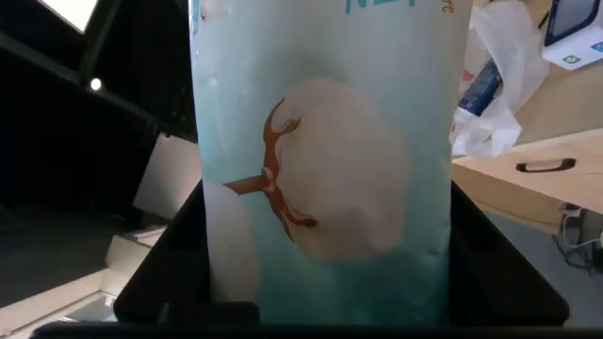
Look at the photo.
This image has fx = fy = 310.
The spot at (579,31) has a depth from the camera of 36.5cm.
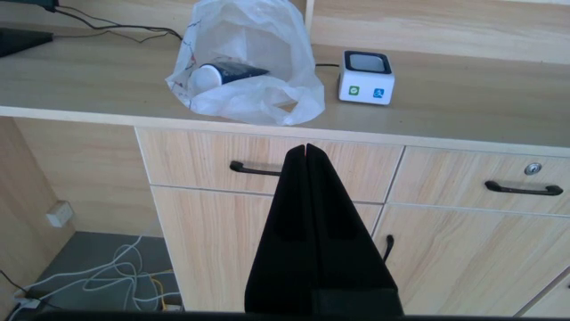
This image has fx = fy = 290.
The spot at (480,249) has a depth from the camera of 63.9cm.
